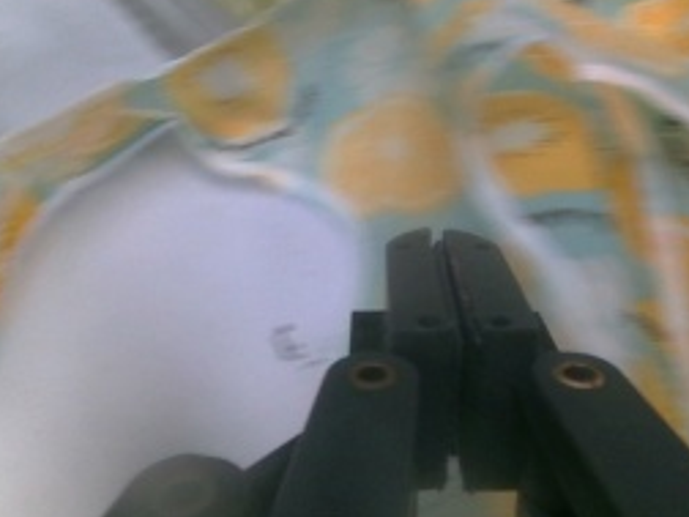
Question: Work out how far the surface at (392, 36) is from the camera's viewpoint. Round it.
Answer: I'd say 22 centimetres.

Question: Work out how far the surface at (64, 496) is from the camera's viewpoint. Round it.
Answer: I'd say 16 centimetres.

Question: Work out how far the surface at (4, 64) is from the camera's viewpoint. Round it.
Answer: I'd say 28 centimetres.

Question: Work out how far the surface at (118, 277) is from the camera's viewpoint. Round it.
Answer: I'd say 20 centimetres.

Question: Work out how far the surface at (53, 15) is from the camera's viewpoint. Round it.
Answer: I'd say 29 centimetres.

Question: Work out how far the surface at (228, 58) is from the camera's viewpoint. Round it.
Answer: I'd say 22 centimetres.

